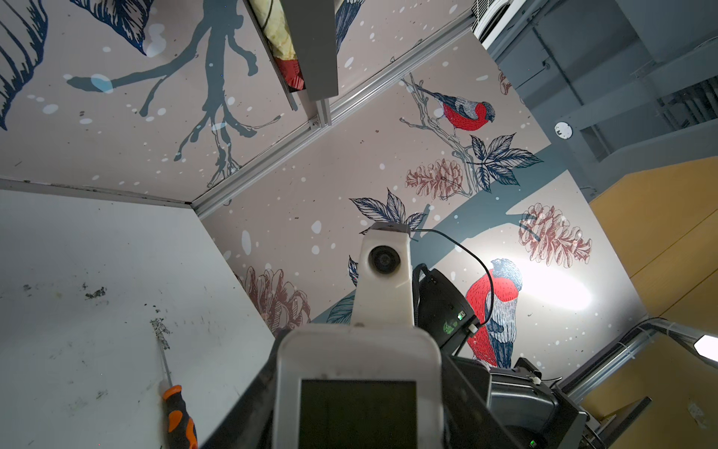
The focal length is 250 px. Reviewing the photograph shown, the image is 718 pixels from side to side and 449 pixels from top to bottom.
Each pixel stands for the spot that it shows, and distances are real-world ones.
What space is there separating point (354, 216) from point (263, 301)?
1.134ft

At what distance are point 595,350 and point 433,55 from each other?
0.959 m

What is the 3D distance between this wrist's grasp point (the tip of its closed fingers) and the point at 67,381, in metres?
0.329

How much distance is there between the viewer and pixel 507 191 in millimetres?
740

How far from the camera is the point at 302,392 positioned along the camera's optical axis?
8.0cm

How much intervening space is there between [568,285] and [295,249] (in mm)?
814

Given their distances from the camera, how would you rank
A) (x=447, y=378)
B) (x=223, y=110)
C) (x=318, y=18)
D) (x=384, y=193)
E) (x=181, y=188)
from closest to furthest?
1. (x=447, y=378)
2. (x=318, y=18)
3. (x=223, y=110)
4. (x=181, y=188)
5. (x=384, y=193)

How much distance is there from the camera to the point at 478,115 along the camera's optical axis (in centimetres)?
74.5

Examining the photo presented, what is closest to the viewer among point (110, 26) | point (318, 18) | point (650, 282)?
point (318, 18)

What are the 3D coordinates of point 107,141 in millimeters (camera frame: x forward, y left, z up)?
(376, 374, 108)

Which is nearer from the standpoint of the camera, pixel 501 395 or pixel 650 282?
pixel 501 395

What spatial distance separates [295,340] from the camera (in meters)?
0.084

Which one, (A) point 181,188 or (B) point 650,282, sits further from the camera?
(B) point 650,282

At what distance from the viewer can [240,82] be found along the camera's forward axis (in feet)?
1.460

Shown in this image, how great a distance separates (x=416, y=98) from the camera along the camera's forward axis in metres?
0.747

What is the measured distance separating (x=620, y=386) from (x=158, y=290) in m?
1.256

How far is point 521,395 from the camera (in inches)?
12.41

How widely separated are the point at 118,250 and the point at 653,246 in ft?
6.199

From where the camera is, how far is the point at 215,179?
0.665 metres

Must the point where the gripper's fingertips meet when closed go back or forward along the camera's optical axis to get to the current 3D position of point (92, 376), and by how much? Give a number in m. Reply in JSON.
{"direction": "forward", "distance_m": 0.167}

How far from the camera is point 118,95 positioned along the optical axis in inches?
13.04

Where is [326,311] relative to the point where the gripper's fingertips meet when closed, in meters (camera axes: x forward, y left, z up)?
(0.631, 0.089, -0.197)

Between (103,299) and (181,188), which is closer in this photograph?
(103,299)

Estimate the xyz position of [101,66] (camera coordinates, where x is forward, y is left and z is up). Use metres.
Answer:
(0.291, 0.296, 0.165)

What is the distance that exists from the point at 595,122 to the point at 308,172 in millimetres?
2352

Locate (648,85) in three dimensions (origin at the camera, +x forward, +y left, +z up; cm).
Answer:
(154.7, -179.0, 76.8)

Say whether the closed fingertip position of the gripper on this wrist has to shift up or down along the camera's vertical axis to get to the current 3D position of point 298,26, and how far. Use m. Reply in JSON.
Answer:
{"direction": "up", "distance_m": 0.184}
